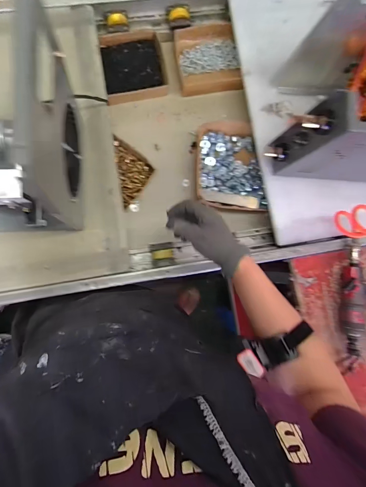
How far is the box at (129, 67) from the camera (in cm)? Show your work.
Edges: (128, 31), (139, 100)
Physical size ~ 17.5 cm
Size in pixels = sqrt((139 - 128)**2 + (100 - 31)**2) = 70 px
Focal length ~ 290 px
Distance = focal length * physical size / size in pixels = 290 * 17.5 / 70 = 72.5 cm
